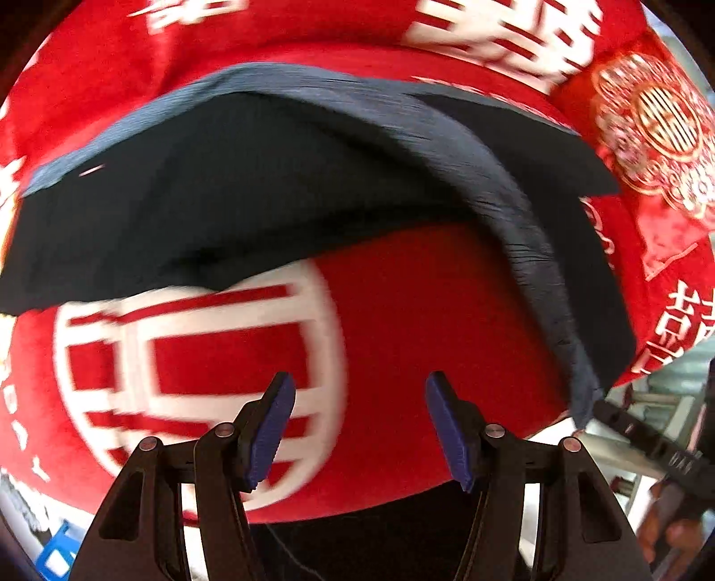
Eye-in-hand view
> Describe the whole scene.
A black fabric item with a grey band lies across bright red bedding printed with large white characters. The two open fingers of a black gripper reach in from the bottom, and part of another black device and a person's hand show at the lower right. A red cushion with a pale ornate round design sits in the upper right.
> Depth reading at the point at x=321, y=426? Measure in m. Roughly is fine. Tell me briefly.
Somewhere near 0.13 m.
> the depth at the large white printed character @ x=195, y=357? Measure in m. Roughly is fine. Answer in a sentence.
That's 0.13 m.
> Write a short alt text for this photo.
An open black gripper over red fabric with white printed characters, where a black cloth item with a grey band is spread out.
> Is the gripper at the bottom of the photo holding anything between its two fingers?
No, its two fingers are open with nothing held between them.
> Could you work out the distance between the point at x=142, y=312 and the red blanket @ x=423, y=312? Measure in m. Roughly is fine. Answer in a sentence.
That's roughly 0.17 m.
